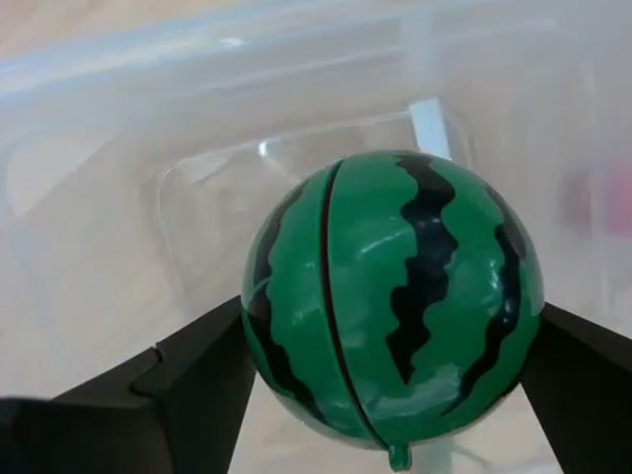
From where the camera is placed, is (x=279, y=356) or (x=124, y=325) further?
(x=124, y=325)

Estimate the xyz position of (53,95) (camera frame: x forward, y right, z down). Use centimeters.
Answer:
(16.6, -9.7, -5.3)

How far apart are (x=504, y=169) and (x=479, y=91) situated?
0.033 metres

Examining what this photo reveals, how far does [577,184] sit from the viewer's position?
0.557 ft

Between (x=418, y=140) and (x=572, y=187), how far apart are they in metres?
0.069

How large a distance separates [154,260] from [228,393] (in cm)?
10.9

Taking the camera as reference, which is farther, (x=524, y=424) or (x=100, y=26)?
(x=524, y=424)

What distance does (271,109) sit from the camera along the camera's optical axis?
165mm

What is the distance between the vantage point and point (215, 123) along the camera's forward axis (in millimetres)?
167

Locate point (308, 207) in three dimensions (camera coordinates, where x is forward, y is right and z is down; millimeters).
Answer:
(83, -1, -6)

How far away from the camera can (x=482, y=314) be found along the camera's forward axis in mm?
73

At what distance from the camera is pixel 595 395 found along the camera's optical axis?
6.9 centimetres

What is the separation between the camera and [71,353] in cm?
18.8

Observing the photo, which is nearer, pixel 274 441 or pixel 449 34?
pixel 449 34

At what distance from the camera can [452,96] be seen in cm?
16.3

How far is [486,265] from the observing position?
0.074 metres

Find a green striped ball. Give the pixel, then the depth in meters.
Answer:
(393, 303), 0.073 meters

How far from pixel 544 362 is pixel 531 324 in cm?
1.3
